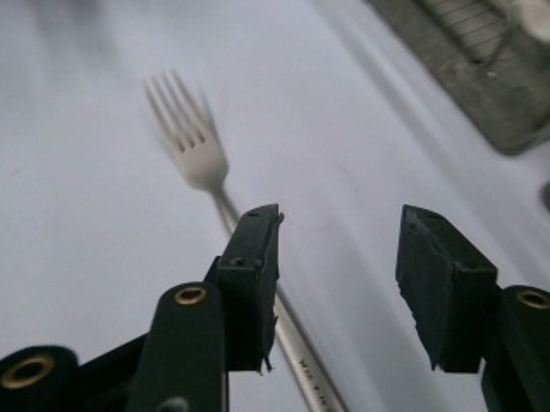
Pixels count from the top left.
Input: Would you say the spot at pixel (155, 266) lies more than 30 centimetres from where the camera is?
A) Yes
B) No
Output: B)
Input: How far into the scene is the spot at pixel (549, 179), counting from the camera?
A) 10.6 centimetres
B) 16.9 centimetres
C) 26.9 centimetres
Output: B)
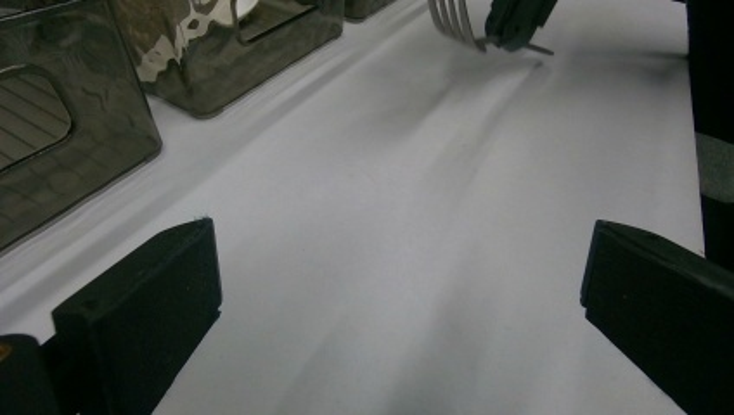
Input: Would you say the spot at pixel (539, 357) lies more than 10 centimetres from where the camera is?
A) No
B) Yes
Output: B)
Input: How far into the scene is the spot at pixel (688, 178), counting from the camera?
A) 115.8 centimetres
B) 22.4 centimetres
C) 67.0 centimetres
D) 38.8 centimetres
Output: B)
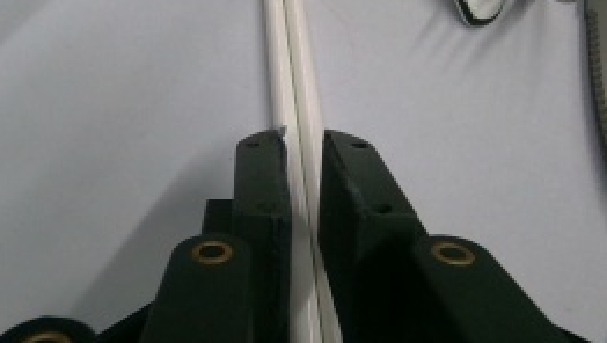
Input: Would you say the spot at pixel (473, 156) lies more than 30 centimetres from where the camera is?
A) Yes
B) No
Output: B)
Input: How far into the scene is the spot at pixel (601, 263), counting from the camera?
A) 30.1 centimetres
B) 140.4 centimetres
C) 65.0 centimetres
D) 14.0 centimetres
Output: D)
